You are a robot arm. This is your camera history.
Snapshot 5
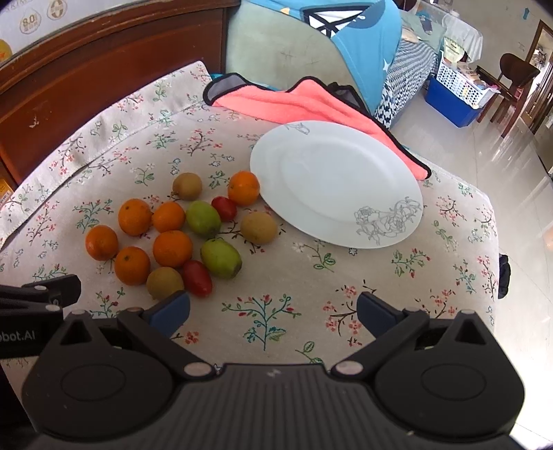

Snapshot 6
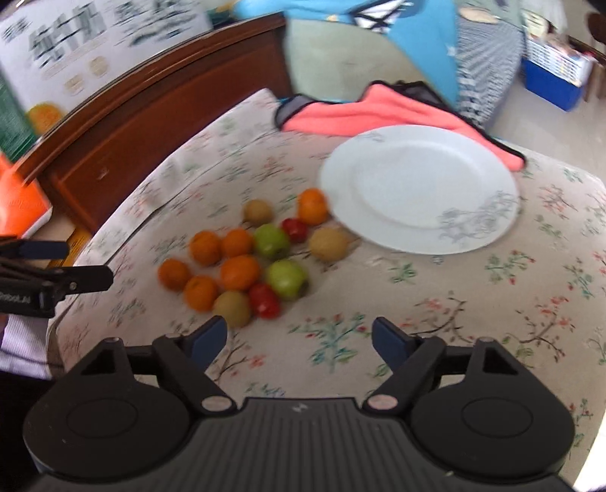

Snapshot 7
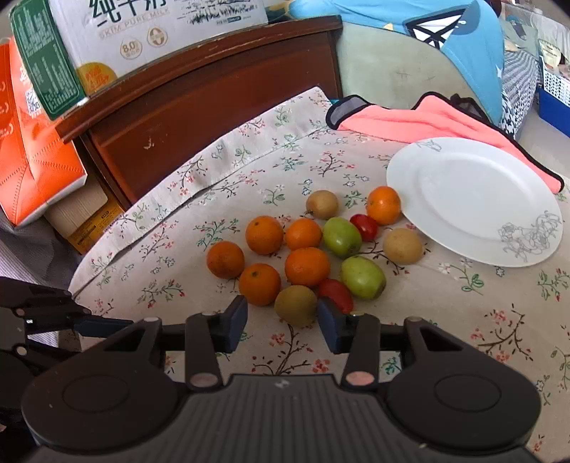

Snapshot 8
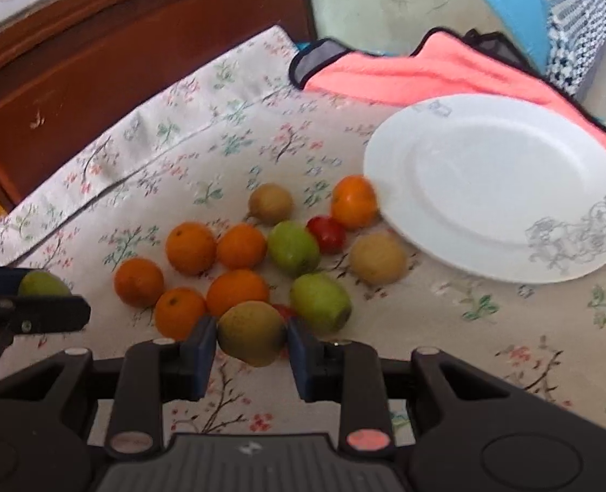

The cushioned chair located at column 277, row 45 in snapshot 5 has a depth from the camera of 14.7 inches.
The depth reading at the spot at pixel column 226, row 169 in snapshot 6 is 14.2 inches.
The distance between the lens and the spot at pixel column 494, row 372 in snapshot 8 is 6.9 inches.
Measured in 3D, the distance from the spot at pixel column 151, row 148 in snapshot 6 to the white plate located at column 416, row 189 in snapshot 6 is 13.8 inches.
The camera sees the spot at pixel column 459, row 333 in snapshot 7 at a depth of 5.5 inches.
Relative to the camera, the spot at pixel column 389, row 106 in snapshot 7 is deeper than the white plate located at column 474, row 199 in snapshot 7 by 8.2 inches.
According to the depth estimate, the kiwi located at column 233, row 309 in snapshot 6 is 7.9 inches from the camera.
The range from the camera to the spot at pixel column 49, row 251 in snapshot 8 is 11.4 inches.
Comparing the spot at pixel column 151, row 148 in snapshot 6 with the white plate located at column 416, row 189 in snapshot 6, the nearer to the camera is the white plate located at column 416, row 189 in snapshot 6.
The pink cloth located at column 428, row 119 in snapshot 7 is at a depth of 11.3 inches.
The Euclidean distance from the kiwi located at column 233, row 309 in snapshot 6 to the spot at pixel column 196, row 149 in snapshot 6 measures 10.9 inches.
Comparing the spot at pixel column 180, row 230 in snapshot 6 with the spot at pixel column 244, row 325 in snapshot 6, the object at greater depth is the spot at pixel column 180, row 230 in snapshot 6.
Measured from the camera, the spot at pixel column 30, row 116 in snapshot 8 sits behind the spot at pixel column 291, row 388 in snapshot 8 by 4.1 inches.
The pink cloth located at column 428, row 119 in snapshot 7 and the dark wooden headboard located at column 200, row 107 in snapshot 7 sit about 12.2 inches from each other.
